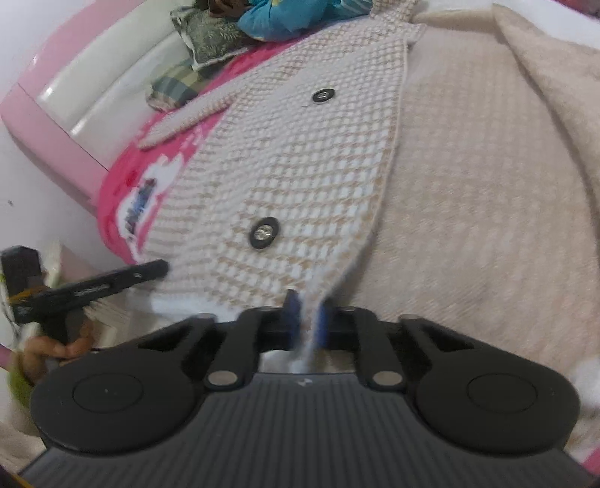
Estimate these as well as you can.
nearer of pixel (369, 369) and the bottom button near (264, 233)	pixel (369, 369)
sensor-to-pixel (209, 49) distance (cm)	64.5
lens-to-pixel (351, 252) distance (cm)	15.6
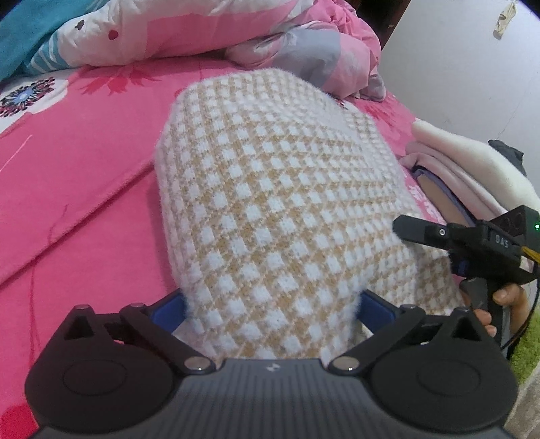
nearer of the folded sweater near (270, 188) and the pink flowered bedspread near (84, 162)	folded sweater
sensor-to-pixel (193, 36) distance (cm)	34.7
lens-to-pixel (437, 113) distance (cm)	136.4
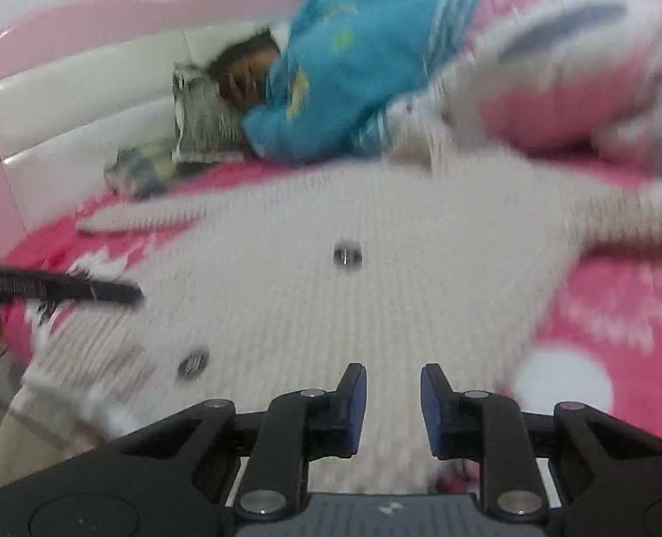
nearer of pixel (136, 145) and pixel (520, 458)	pixel (520, 458)
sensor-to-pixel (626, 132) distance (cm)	50.9
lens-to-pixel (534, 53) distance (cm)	53.4
